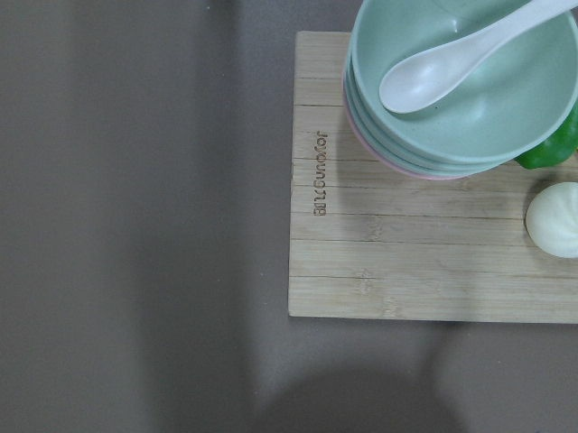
[INFO] the spot at (293, 142) depth value: 0.36 m
[INFO] line length the spot at (525, 276) to the spot at (331, 37): 0.26 m
[INFO] spatial distance the spot at (23, 336) to the spot at (293, 142): 0.29 m
[INFO] the spot at (495, 196) z-depth: 0.35 m
[INFO] the spot at (87, 211) / the spot at (495, 196) distance: 0.35 m
[INFO] depth at the spot at (525, 276): 0.35 m
